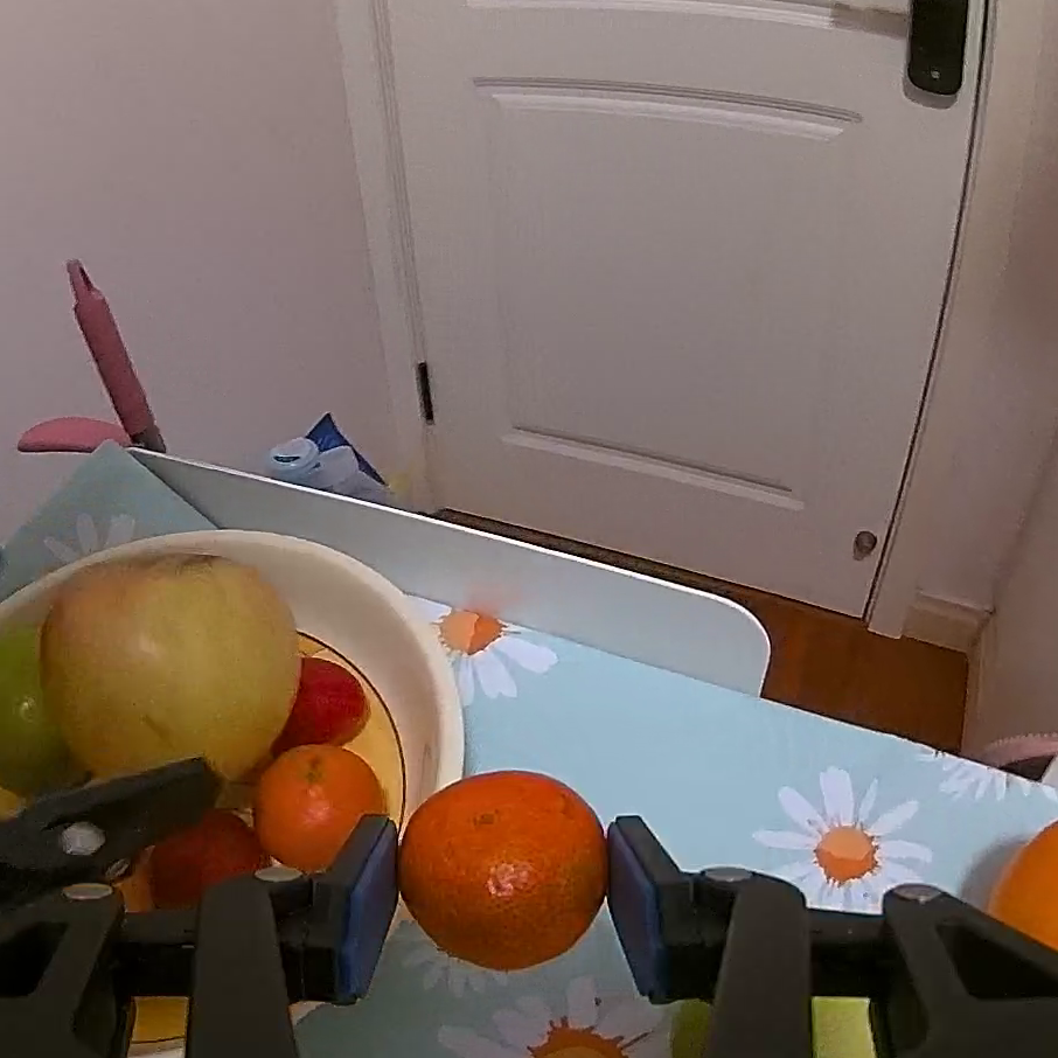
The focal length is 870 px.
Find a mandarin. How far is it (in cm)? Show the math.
Pixel: (502, 882)
Edge pixels: (503, 772), (503, 971)
Span in the image = 971 - 772 = 199 px
Physical span: about 3.2 cm
Distance = focal length * physical span / span in the image = 870 * 3.2 / 199 = 14.0 cm
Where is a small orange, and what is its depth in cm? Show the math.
Pixel: (315, 800)
Edge pixels: (262, 848), (360, 759)
Span in the image = sqrt((360 - 262)^2 + (848 - 759)^2) = 132 px
Physical span: about 3.7 cm
Distance = focal length * physical span / span in the image = 870 * 3.7 / 132 = 24.4 cm
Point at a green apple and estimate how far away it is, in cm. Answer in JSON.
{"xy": [6, 712], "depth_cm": 23.4}
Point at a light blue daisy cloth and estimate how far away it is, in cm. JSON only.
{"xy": [718, 753], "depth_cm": 26.6}
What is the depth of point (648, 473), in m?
1.324
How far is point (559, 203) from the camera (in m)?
1.070
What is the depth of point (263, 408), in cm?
113.8
